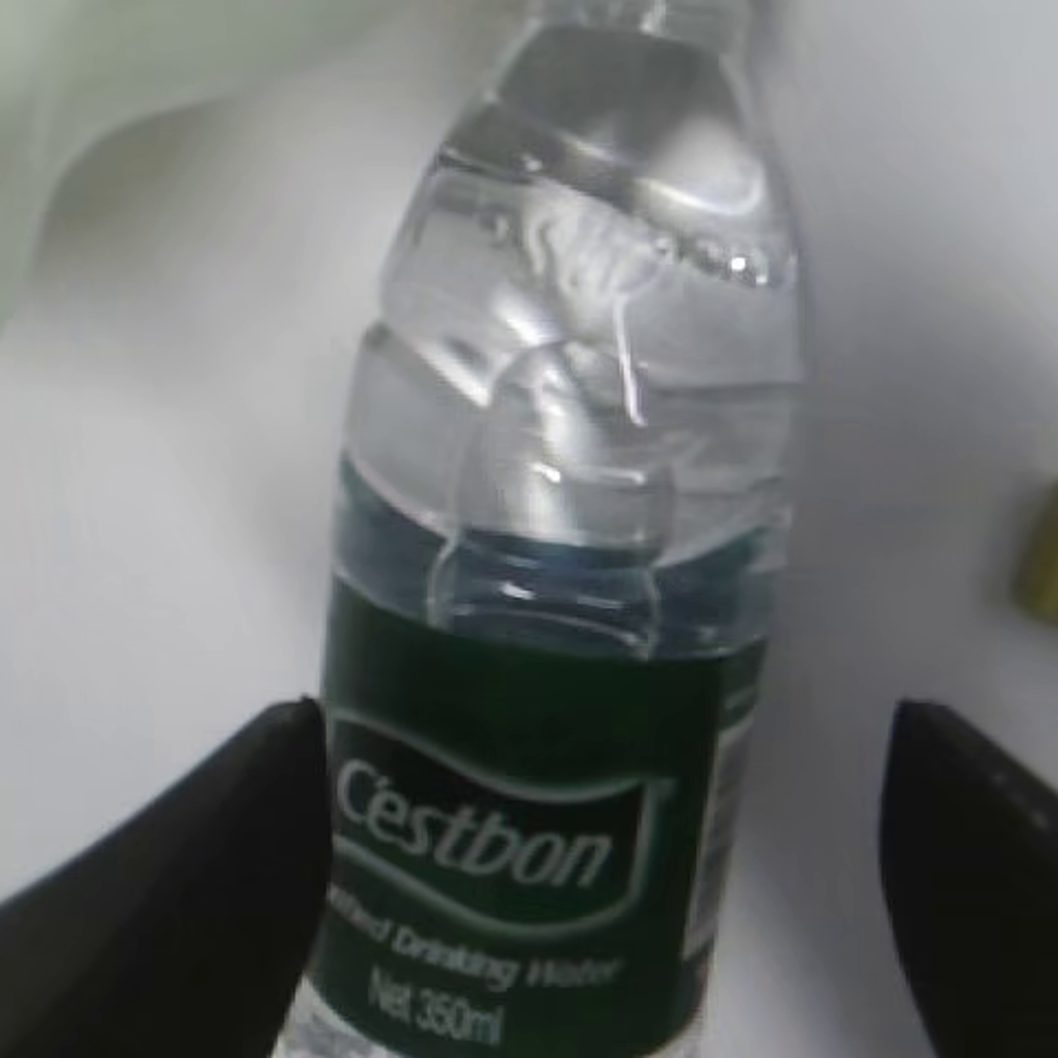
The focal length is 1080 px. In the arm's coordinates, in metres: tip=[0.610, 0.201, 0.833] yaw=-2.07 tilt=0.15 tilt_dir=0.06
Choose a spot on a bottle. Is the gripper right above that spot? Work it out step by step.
Bottle: at (560, 541)
Spot straight below the gripper: (604, 796)
Gap right in the picture ~ -0.006 m
Gap up in the picture ~ 0.029 m
Picture right, in the arm's axes = (cos(yaw), sin(yaw)) = (cos(-2.07), sin(-2.07)) = (-0.479, -0.878)
Picture up, in the arm's axes = (-sin(yaw), cos(yaw)) = (0.878, -0.479)
Move = gap right * picture right + gap up * picture up = -0.006 * (-0.479, -0.878) + 0.029 * (0.878, -0.479) = (0.028, -0.009) m
Goal = tip + move = (0.610, 0.201) + (0.028, -0.009) = (0.638, 0.192) m
Length of the move = sqrt(0.028**2 + (-0.009)**2) = 0.029 m
Lined up (within 0.02 m)? 0.029 >= 0.02, so no
